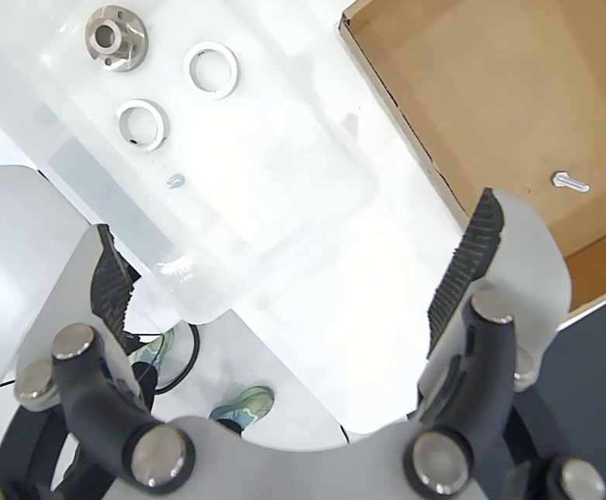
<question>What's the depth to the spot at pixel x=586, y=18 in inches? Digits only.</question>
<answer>11.1</answer>
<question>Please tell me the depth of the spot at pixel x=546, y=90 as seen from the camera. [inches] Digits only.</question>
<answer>12.2</answer>
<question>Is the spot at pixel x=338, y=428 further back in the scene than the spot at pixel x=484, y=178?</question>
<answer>yes</answer>
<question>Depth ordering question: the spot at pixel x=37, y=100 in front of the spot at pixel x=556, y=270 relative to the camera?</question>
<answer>no</answer>
